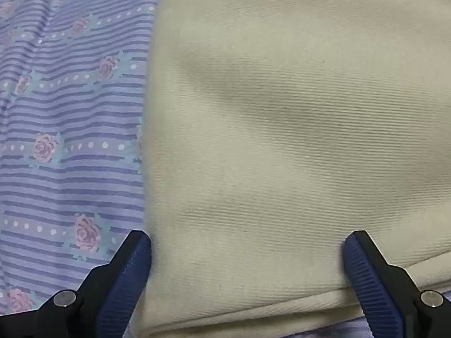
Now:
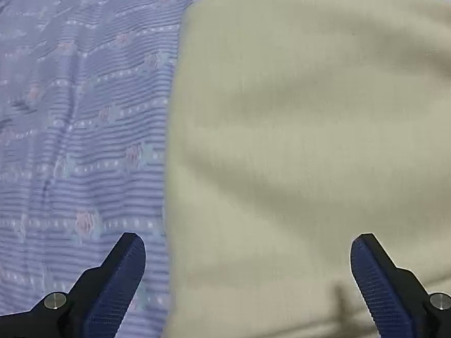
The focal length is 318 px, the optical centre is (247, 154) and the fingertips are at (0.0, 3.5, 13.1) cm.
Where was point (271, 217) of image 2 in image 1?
[278, 144]
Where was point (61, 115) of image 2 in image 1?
[32, 27]
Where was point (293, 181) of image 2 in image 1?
[301, 102]
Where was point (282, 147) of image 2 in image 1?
[291, 62]
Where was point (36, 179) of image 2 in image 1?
out of view
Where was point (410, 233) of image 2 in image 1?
[432, 184]
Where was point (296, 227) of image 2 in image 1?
[306, 160]
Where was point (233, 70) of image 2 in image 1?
out of view
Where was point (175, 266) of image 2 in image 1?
[154, 204]
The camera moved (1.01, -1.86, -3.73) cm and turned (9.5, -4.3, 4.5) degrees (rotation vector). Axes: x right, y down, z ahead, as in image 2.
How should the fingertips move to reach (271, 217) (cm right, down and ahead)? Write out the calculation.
Same point in image 1: (278, 144)
Lens distortion: small
Corrected for the turn = (278, 144) rotated by (-9.5, 4.3, -4.5) degrees = (304, 194)
Shift in x = 304 - 271 = 33 px
Pixels from centre = 304 - 247 = 57 px
Depth = (focal length × move right - pixels from centre × move ahead) / shift = (318 × 1.01 - 57 × (-3.73)) / 33 = (321.18 - (-212.61)) / 33 = 533.79 / 33 = 16.2 cm
Right of the camera = (x - centre x) × depth / focal length = (271 - 247) × 16.2 / 318 = 1.2 cm
Down from the camera = (y - centre y) × depth / focal length = (217 - 154) × 16.2 / 318 = 3.2 cm
From the fingertips = (right, down, depth) - fingertips = (1.2, 3.2, 16.2) - (0.0, 3.5, 13.1) = (1.2, -0.3, 3.1) cm
Between the fingers? no
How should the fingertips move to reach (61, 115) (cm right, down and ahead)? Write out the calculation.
Same point in image 1: (32, 27)
Lens distortion: too large to triangulate
Estimated depth ≈ 28.1 cm
Right of the camera ≈ -18.8 cm
Down from the camera ≈ -4.0 cm
From the fingertips = (right, down, depth) - fingertips = (-18.8, -4.0, 28.1) - (0.0, 3.5, 13.1) = (-18.8, -7.5, 15.0) cm
Between the fingers? no
